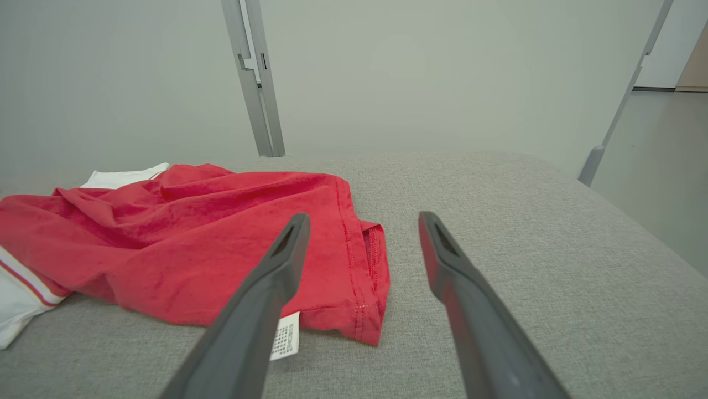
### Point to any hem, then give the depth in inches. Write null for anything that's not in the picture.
(x=365, y=300), 7.8 inches

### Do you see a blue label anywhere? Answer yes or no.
no

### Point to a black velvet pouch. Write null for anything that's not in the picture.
null

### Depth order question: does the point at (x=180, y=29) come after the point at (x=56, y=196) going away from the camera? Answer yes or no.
yes

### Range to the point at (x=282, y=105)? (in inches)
about 27.8 inches

